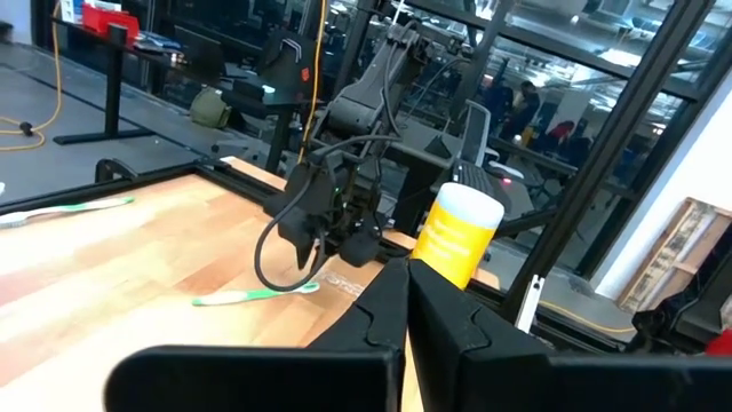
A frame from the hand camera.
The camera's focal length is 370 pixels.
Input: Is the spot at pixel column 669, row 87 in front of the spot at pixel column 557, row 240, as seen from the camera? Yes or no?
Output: no
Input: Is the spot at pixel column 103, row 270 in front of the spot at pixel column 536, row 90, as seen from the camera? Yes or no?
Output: yes
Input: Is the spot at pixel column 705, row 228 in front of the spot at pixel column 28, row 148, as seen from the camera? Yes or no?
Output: no
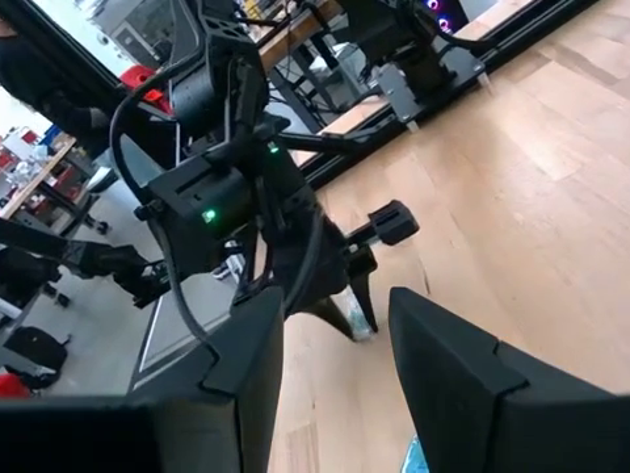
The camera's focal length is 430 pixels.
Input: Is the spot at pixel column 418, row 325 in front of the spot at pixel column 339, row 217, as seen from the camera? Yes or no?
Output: yes
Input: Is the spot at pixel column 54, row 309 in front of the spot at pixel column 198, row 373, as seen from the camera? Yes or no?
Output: no
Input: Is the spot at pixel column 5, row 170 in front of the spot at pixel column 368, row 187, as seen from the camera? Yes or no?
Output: no
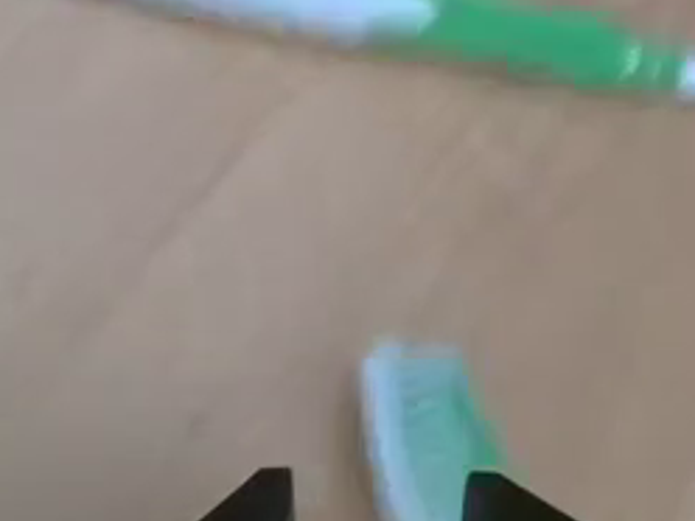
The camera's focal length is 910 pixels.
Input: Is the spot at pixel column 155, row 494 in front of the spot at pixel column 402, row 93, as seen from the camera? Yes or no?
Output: yes
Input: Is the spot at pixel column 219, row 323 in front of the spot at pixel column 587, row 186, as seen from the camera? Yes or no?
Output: yes
